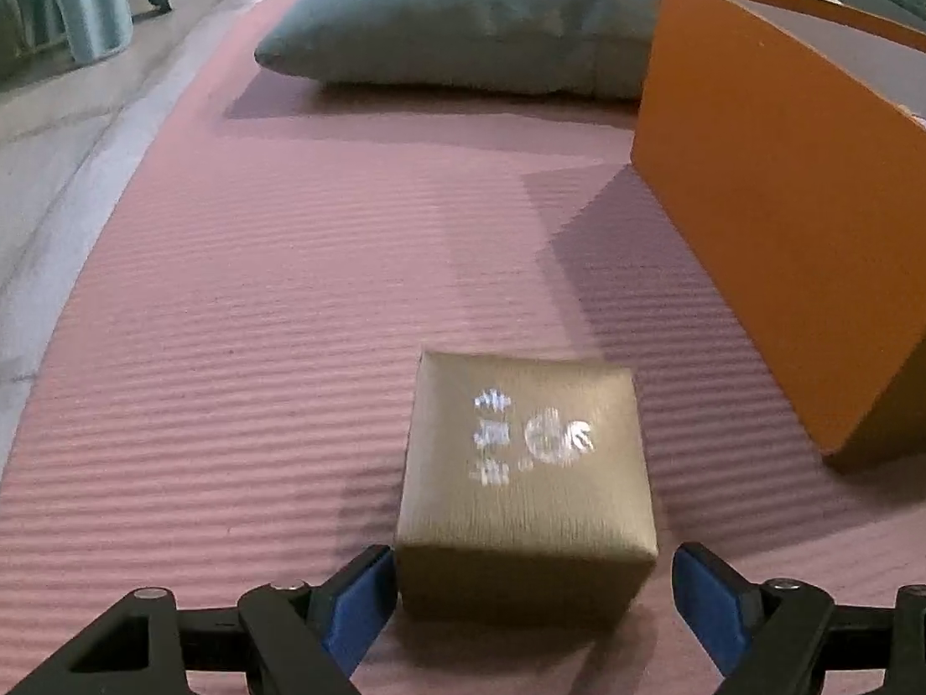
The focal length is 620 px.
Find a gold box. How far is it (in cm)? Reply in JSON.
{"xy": [523, 484], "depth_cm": 13.5}
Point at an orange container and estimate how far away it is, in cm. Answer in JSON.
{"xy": [813, 216], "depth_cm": 19.1}
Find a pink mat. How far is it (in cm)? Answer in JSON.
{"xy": [267, 316], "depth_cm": 22.4}
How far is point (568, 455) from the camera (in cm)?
14.1
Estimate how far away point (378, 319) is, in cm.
22.8
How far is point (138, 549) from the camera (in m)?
0.16
